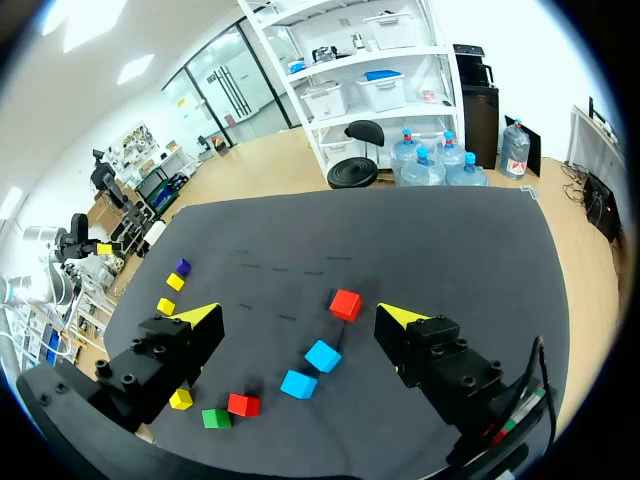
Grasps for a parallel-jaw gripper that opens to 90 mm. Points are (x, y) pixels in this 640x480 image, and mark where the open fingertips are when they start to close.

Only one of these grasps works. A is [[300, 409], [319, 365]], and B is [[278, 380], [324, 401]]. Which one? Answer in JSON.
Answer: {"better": "B", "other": "blocked"}

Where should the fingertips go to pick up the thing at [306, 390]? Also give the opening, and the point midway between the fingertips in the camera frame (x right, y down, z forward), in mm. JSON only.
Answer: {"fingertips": [[290, 397], [310, 370]], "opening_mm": 48, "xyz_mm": [-7, 192, 219]}

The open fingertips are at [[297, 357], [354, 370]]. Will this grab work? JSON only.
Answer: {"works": true}

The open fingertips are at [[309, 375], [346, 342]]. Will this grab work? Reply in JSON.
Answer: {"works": false, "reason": "blocked"}

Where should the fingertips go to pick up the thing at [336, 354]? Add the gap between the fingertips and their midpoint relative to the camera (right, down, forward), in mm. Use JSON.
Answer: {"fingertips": [[300, 354], [354, 363]], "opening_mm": 73, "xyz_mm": [25, 160, 233]}

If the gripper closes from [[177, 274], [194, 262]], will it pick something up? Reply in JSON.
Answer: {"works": true}

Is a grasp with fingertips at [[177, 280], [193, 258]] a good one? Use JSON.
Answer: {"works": false, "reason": "blocked"}

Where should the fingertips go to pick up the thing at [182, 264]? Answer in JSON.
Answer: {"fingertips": [[177, 274], [194, 263]]}

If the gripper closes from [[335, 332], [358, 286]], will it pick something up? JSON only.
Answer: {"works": true}

